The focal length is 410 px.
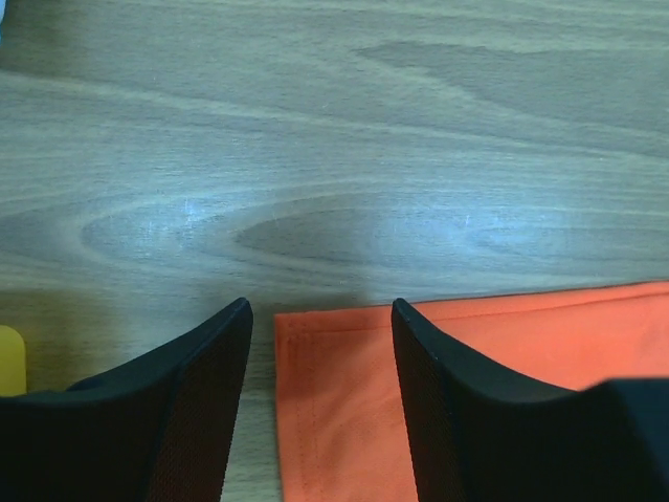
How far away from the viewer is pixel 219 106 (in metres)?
0.158

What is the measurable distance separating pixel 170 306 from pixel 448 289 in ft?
0.371

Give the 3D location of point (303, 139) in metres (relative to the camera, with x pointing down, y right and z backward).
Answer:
(-0.044, -0.012, -0.162)

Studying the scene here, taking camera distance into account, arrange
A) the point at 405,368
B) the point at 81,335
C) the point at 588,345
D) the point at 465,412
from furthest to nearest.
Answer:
the point at 588,345 → the point at 81,335 → the point at 405,368 → the point at 465,412

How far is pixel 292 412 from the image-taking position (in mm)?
166

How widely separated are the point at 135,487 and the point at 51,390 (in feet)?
0.372

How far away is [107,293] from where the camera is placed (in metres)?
0.155

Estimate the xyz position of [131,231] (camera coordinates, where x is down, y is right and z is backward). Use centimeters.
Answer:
(-0.8, -7.7, -15.5)

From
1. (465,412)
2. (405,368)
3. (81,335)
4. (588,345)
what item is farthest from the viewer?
(588,345)

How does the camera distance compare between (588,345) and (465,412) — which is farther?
(588,345)

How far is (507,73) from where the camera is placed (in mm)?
173

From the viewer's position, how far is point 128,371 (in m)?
0.084

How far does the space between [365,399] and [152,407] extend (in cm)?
11.4

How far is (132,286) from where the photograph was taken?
6.15 inches

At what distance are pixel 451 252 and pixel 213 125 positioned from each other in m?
0.109

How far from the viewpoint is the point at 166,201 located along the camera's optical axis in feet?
0.514

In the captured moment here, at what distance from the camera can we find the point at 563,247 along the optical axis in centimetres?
18.0

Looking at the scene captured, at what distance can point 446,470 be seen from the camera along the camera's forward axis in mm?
77

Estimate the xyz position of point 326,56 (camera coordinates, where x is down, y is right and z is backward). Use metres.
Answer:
(-0.077, -0.003, -0.162)

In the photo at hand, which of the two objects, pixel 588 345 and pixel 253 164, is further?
pixel 588 345

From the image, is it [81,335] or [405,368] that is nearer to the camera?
[405,368]

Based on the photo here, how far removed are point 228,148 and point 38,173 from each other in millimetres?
70

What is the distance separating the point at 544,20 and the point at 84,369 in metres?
0.235
